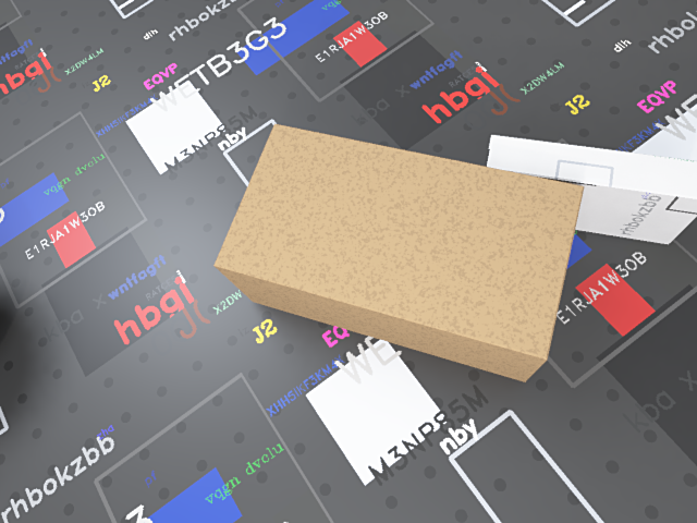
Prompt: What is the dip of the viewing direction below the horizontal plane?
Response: Approx. 67 deg

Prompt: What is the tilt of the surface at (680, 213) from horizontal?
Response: Approx. 90 deg

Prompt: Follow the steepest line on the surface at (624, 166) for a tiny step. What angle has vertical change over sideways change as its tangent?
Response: Approx. 0 deg

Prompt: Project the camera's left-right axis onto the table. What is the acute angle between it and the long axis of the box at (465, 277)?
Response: Approx. 19 deg

